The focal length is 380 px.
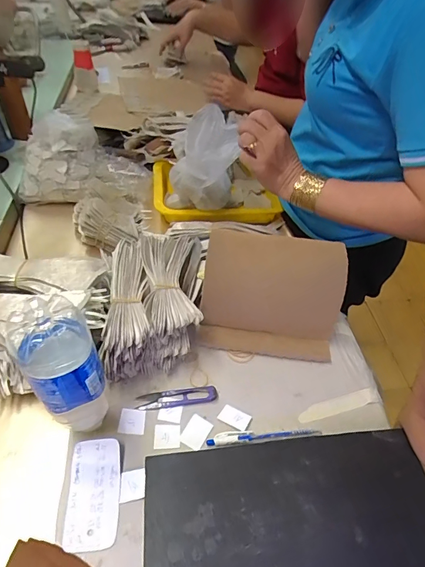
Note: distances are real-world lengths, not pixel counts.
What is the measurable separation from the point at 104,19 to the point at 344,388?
1558mm

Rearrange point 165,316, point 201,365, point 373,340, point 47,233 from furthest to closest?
point 373,340, point 47,233, point 201,365, point 165,316

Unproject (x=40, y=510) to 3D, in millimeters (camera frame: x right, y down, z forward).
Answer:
(-188, 250, 419)

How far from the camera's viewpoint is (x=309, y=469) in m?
0.416

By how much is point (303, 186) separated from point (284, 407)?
29.9 centimetres

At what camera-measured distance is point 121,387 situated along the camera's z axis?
0.492m

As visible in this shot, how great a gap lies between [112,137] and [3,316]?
61.6 centimetres

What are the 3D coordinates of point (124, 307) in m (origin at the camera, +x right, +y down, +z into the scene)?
(-0.110, 0.031, 0.481)

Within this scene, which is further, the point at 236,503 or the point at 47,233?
the point at 47,233

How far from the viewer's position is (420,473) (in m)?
0.418

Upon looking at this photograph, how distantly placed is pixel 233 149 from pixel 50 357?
40.3 centimetres

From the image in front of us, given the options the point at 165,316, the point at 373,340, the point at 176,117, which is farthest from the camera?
the point at 373,340

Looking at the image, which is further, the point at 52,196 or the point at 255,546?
the point at 52,196

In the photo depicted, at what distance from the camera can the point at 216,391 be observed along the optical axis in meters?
0.491

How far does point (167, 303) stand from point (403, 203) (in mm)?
317

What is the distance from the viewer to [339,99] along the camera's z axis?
1.650 feet

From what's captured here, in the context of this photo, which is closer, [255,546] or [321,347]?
[255,546]

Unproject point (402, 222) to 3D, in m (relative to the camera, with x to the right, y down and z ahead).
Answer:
(0.235, -0.075, 0.471)

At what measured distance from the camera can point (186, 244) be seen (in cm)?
60.9

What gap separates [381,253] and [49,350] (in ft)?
1.909

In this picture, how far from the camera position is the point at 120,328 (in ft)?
1.494

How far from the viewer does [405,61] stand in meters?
0.408

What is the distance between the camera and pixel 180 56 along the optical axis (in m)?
1.310
